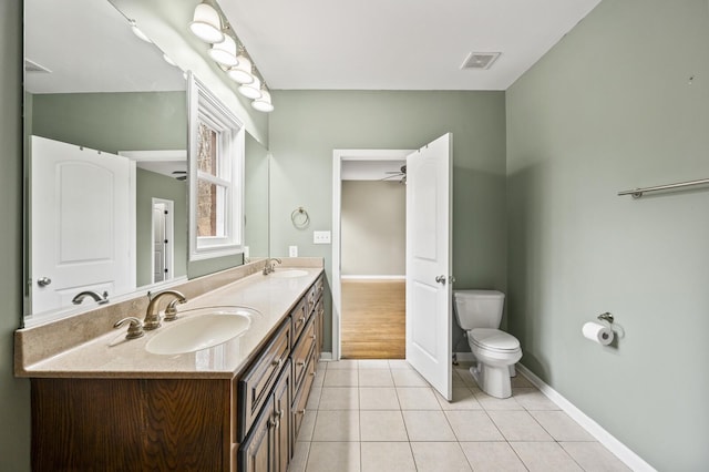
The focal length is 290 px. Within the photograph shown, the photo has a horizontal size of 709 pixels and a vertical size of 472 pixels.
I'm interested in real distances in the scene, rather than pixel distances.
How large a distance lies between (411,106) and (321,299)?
6.68 feet

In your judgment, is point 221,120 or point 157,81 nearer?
point 157,81

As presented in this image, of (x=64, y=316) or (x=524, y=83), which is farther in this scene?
(x=524, y=83)

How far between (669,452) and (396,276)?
5.92 meters

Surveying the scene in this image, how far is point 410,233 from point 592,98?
156 centimetres

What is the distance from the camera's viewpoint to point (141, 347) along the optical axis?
963 mm

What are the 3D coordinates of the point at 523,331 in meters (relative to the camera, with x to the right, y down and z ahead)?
(1.48, 0.84, 2.53)

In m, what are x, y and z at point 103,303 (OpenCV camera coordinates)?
(-0.91, 0.24, 1.05)

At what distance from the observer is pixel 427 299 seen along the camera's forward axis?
2.46 m

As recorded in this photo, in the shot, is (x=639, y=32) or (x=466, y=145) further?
(x=466, y=145)

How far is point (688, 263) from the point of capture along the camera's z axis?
1.30 meters

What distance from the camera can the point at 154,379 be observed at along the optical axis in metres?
0.81

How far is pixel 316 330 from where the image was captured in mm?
2289

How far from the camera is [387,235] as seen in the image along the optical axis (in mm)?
7324

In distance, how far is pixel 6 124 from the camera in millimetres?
780

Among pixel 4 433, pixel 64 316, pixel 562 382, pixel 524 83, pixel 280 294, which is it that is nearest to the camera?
pixel 4 433

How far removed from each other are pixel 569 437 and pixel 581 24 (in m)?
2.63

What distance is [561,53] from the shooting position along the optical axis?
2.07 meters

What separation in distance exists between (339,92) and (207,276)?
2.09m

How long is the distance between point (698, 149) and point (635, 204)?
347 mm

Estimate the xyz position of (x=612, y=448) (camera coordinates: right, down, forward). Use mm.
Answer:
(1482, 1221, 1662)

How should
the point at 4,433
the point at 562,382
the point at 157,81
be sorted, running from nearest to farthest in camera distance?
the point at 4,433
the point at 157,81
the point at 562,382

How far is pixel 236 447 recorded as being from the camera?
0.85m
